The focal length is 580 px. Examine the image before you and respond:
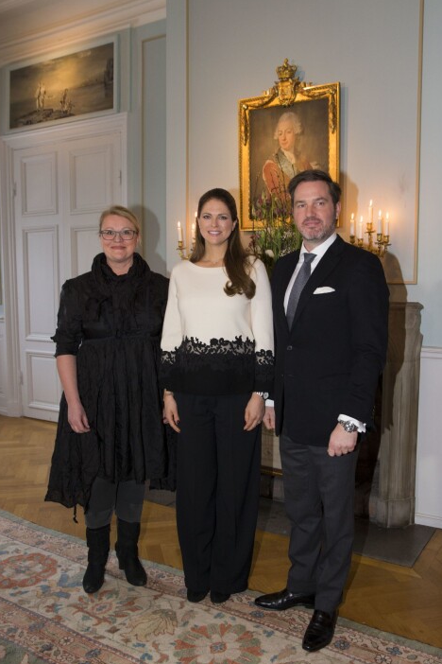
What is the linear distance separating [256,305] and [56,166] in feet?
12.8

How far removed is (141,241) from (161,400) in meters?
2.69

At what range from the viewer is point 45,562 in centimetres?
276

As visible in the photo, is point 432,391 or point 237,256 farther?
point 432,391

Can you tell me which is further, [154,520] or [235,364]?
[154,520]

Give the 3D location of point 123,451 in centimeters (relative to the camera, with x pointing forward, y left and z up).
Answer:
(236, 39, -48)

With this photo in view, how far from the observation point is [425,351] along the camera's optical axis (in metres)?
3.20

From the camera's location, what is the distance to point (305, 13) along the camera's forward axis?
3561mm

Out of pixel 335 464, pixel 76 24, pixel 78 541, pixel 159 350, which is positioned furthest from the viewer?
pixel 76 24

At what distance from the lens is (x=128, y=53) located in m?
4.83

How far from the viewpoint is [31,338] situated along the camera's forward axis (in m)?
5.71

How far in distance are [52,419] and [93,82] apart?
3.10 m

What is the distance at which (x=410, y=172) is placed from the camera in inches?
127

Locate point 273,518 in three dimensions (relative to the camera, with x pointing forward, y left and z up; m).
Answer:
(3.28, -0.30, -1.06)

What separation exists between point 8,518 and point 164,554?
1024 millimetres

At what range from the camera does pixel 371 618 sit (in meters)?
2.27

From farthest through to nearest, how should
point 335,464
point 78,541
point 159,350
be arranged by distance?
1. point 78,541
2. point 159,350
3. point 335,464

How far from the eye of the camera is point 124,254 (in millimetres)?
2348

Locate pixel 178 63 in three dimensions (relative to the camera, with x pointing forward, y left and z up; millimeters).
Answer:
(4122, 297, 1894)

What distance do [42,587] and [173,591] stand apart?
0.57 meters

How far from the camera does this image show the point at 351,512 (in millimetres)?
2063

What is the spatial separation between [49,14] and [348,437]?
4836mm

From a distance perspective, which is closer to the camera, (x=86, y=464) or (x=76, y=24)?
(x=86, y=464)
